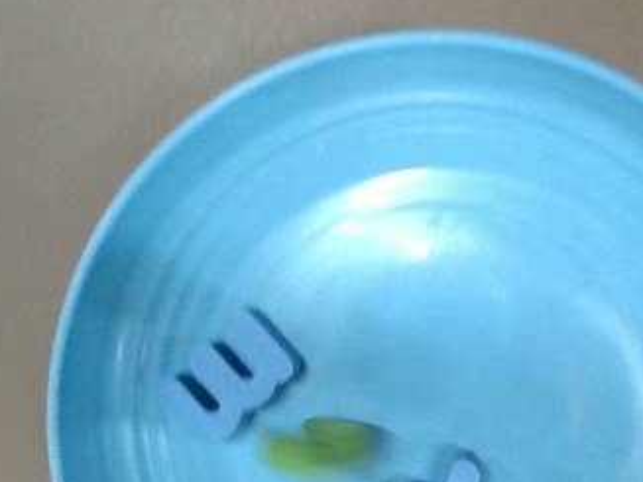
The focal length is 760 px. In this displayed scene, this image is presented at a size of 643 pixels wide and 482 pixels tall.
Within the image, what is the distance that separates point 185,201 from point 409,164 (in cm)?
5.9

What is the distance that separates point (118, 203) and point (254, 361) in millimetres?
54

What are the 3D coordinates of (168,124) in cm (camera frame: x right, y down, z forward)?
(-4.2, -3.2, 22.5)

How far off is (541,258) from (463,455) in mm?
57

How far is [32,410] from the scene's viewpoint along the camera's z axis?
234mm

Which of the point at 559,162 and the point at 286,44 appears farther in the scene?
the point at 286,44

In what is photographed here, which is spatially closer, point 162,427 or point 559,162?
point 559,162

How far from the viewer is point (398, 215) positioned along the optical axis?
20.5 cm

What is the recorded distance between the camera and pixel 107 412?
210mm

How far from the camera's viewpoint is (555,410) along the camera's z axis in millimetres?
194

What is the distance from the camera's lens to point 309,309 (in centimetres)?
20.9

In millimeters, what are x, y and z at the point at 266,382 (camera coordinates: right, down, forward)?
(-14, 38, 208)

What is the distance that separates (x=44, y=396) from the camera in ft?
0.766

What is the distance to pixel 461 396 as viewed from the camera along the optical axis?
0.200m

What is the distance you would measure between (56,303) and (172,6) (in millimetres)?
91

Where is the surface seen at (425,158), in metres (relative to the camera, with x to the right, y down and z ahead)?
(0.028, -0.022, 0.200)

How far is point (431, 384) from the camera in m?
0.202

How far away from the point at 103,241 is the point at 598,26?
14.0 cm

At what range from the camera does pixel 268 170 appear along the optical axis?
0.203 metres

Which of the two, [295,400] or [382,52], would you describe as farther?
[295,400]

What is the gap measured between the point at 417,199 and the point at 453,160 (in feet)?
0.047
